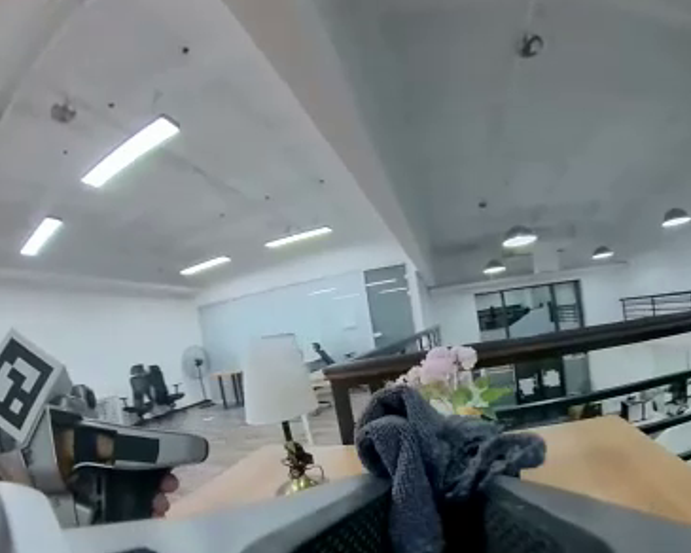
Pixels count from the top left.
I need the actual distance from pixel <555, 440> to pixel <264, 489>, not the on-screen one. ~75.9cm
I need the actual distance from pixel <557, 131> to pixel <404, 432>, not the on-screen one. ~400.7cm
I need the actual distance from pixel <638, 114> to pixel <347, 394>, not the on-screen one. ~417.5cm
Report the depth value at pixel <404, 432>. 8.6cm or so.
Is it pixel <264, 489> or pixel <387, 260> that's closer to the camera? Pixel <264, 489> is the nearer one.
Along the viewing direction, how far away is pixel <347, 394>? Maybe 92.9cm.
